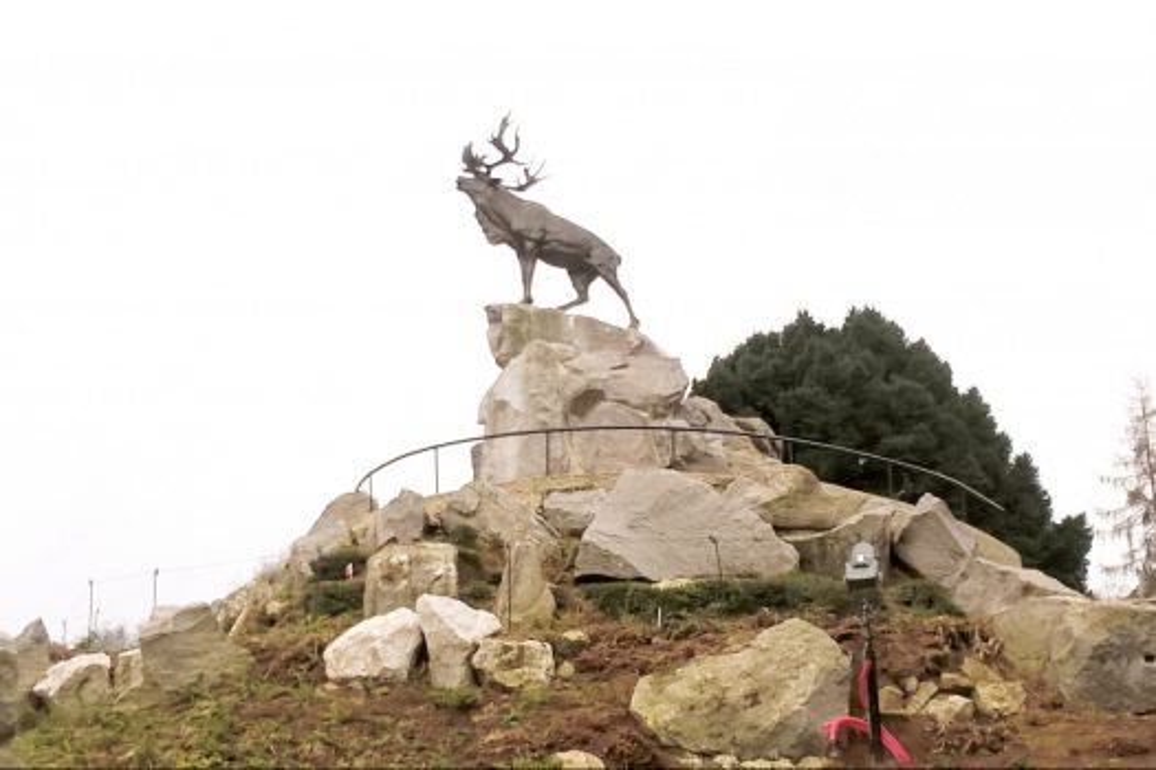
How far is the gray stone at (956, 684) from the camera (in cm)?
1246.1
